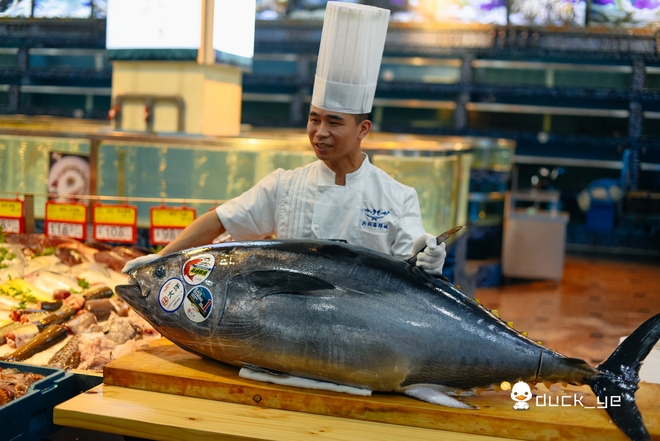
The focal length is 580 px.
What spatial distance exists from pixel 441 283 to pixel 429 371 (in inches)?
9.2

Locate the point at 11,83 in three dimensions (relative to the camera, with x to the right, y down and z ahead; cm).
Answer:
(-644, -277, 1175)

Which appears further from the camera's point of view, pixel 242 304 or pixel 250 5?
pixel 250 5

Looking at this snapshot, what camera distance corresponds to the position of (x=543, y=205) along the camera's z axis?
9578 millimetres

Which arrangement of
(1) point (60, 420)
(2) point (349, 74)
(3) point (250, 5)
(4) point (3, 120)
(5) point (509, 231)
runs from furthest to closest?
1. (5) point (509, 231)
2. (4) point (3, 120)
3. (3) point (250, 5)
4. (2) point (349, 74)
5. (1) point (60, 420)

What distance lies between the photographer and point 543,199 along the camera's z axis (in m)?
7.37

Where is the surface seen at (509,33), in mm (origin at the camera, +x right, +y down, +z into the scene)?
(3193, -3324, 10312)

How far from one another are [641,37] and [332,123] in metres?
10.3

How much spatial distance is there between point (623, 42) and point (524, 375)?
10.5m

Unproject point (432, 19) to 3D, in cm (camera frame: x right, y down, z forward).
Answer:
(189, -368, 1066)

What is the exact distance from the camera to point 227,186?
12.0 feet

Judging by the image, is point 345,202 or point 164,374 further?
point 345,202

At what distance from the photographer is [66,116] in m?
11.7

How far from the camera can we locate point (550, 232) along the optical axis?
7121 mm

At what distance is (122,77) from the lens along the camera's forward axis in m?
4.41

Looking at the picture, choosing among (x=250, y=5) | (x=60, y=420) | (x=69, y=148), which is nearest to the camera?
(x=60, y=420)

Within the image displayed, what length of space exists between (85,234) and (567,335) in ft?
13.3

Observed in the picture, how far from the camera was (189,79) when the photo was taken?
427 cm

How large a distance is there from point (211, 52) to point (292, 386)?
3193mm

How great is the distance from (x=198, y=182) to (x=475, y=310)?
2525 mm

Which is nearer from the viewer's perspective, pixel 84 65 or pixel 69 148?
pixel 69 148

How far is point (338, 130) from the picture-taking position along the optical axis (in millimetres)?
1850

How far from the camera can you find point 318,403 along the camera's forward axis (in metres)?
1.46
